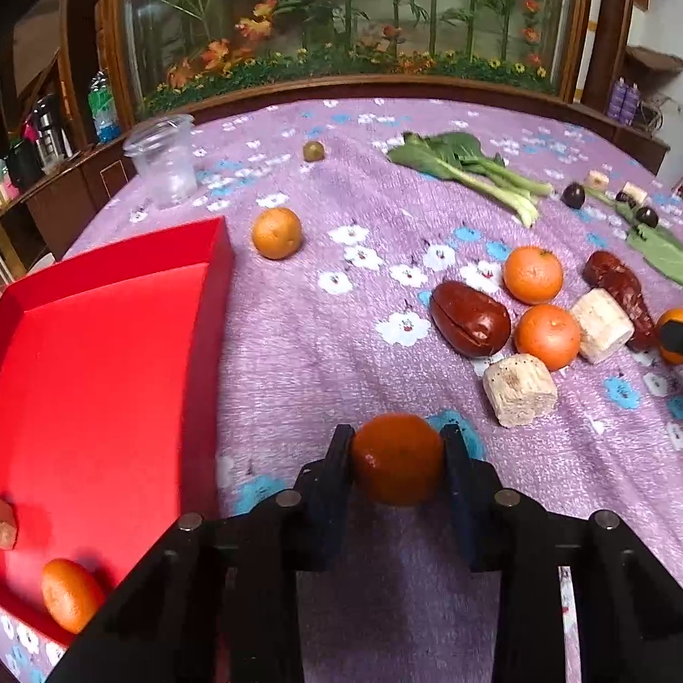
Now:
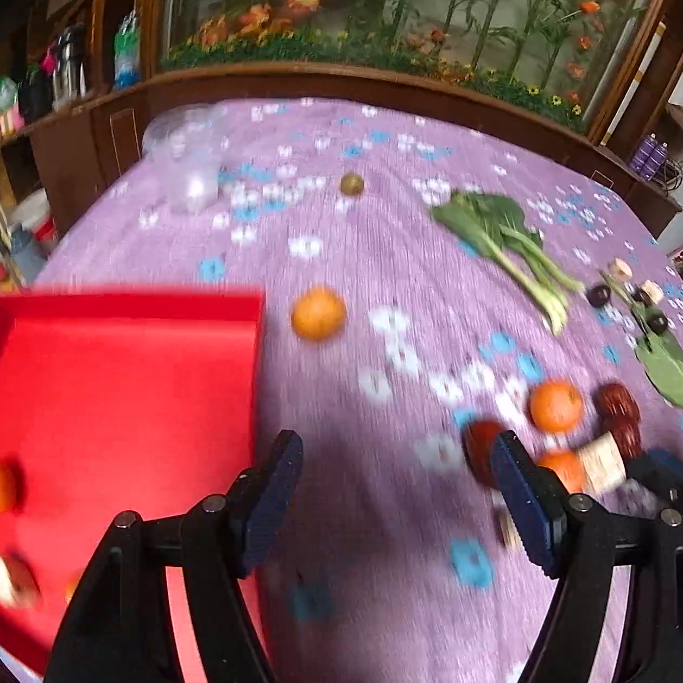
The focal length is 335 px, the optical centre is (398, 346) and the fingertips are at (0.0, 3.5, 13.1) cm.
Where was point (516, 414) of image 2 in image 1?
[487, 285]
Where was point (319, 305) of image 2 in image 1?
[272, 220]
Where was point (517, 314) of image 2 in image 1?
[481, 213]
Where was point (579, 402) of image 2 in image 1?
[560, 269]
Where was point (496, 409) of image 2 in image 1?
[463, 281]
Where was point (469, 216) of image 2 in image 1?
[423, 150]
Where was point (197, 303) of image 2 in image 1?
[164, 240]
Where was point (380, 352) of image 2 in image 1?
[339, 258]
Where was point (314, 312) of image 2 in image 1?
[267, 226]
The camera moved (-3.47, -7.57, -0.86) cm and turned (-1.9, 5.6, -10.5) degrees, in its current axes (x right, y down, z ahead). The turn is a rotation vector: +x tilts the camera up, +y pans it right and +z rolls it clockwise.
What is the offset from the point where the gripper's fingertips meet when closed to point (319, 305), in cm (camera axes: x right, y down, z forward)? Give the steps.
Same point in image 1: (272, 220)
Lens distortion: too large to triangulate
Depth ≈ 18.4 cm
Right of the camera = (x − centre x) × depth / focal length = (319 − 398) × 18.4 / 335 = -4.3 cm
Down from the camera = (y − centre y) × depth / focal length = (305 − 346) × 18.4 / 335 = -2.3 cm
From the fingertips = (right, down, depth) − fingertips = (-4.3, -2.3, 18.4) − (0.0, 3.5, 13.1) = (-4.3, -5.8, 5.3) cm
Between the fingers? no
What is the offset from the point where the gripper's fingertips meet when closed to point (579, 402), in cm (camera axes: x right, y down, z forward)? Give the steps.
Same point in image 1: (560, 269)
Lens distortion: too large to triangulate
Depth ≈ 19.1 cm
Right of the camera ≈ 11.7 cm
Down from the camera ≈ 3.6 cm
From the fingertips = (right, down, depth) − fingertips = (11.7, 3.6, 19.1) − (0.0, 3.5, 13.1) = (11.7, 0.1, 6.0) cm
Between the fingers? no
